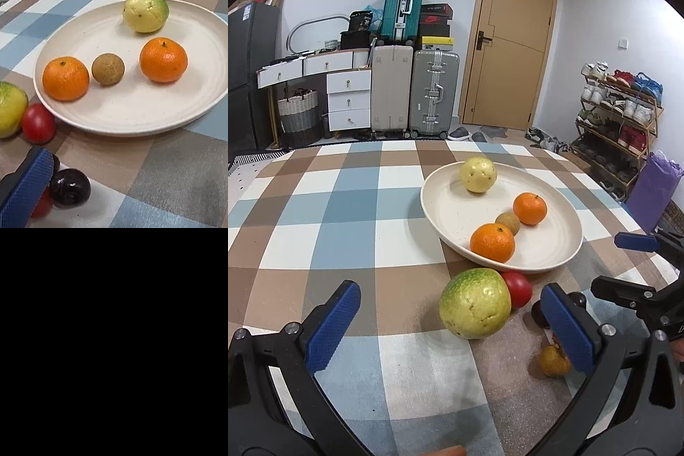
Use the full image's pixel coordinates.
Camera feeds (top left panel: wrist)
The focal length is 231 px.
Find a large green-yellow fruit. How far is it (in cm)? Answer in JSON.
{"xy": [1, 104], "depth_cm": 16.6}
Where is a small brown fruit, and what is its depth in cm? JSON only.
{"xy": [108, 69], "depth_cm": 21.3}
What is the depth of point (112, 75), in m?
0.216
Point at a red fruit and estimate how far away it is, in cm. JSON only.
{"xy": [38, 123], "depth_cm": 17.5}
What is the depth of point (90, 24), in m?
0.301
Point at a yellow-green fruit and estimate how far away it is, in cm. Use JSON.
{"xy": [145, 12], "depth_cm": 25.5}
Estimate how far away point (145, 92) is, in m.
0.219
